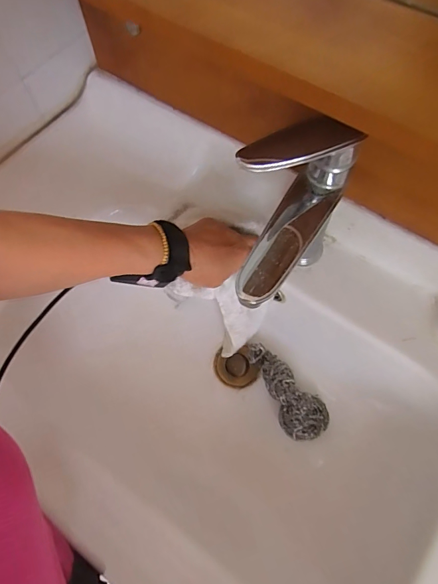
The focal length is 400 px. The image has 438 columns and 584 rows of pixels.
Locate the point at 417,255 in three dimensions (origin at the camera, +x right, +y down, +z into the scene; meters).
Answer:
(0.228, -0.042, 0.456)

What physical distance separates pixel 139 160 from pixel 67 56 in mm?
166

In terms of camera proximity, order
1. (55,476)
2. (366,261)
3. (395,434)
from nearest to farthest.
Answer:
(55,476)
(395,434)
(366,261)

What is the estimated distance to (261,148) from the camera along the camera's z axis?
0.334 meters

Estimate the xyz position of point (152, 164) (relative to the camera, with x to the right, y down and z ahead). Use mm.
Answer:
(-94, -179, 554)

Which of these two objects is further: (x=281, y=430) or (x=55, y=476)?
(x=281, y=430)

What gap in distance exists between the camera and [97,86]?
22.39 inches

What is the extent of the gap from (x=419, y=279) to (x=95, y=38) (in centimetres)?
51.4

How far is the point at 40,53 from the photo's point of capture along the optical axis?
505 millimetres

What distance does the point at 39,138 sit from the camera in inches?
21.83

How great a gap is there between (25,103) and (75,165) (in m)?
0.095

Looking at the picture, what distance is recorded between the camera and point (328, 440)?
19.49 inches

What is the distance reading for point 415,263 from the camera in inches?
18.16

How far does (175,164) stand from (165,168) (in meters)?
0.016

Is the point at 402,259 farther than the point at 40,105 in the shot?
No

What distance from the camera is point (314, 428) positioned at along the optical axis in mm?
500

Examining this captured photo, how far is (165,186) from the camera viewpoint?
21.97 inches

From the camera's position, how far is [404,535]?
390 millimetres

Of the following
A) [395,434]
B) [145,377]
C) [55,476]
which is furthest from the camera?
[145,377]

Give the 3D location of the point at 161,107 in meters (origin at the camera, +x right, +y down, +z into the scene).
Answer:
(-0.078, -0.249, 0.534)

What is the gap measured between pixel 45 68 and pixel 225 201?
293mm

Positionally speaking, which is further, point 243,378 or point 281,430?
point 243,378

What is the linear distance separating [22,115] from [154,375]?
0.393 metres
